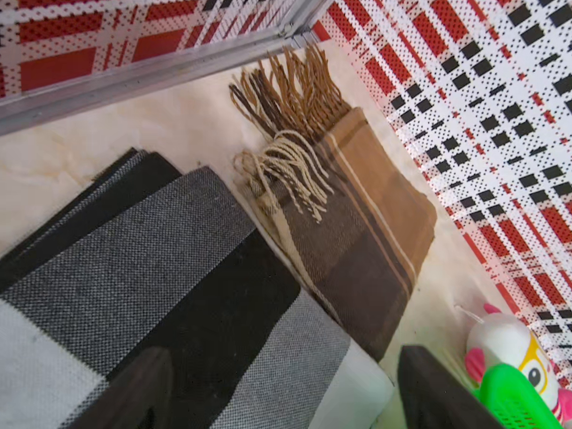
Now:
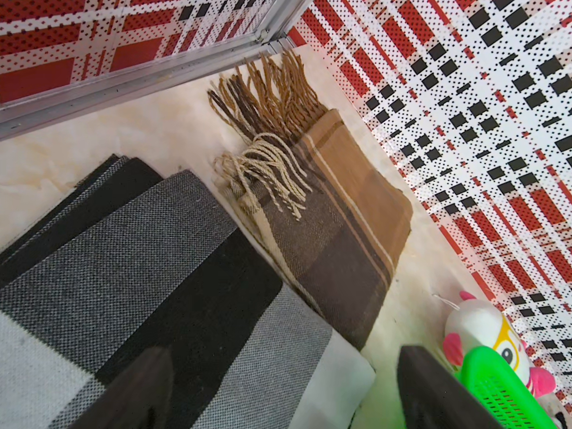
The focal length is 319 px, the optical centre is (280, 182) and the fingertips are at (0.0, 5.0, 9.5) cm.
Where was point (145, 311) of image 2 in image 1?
[159, 312]
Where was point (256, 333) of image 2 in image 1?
[272, 340]
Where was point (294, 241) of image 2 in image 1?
[313, 244]
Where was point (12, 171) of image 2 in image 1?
[30, 162]
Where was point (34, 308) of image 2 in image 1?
[47, 305]
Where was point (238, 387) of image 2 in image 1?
[251, 396]
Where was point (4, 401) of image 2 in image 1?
[13, 401]
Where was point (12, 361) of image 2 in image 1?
[23, 359]
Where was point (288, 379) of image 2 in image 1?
[304, 389]
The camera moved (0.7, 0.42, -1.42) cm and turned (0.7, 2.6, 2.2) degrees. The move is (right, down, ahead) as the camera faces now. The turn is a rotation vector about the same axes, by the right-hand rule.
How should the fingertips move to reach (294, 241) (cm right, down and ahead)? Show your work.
Same point in image 1: (313, 244)
Lens distortion: small
With the camera's turn undone = (313, 244) rotated by (-0.7, -2.6, -2.2) degrees = (301, 247)
Shift in x = 301 - 294 = 7 px, too small to triangulate
Estimated depth: about 35.9 cm
Right of the camera: about 1.5 cm
Down from the camera: about 6.2 cm
From the fingertips = (right, down, depth) - fingertips = (1.5, 6.2, 35.9) - (0.0, 5.0, 9.5) = (1.5, 1.2, 26.4) cm
Is that point where the fingertips would close? no
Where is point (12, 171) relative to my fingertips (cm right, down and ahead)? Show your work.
Same point in image 1: (30, 162)
Lens distortion: small
With the camera's turn undone = (30, 162) rotated by (-0.7, -2.6, -2.2) degrees = (5, 175)
Shift in x = 5 - 12 = -7 px, too small to triangulate
Estimated depth: about 24.9 cm
Right of the camera: about -21.1 cm
Down from the camera: about -0.8 cm
From the fingertips = (right, down, depth) - fingertips = (-21.1, -0.8, 24.9) - (0.0, 5.0, 9.5) = (-21.1, -5.8, 15.4) cm
Is that point where the fingertips would close? no
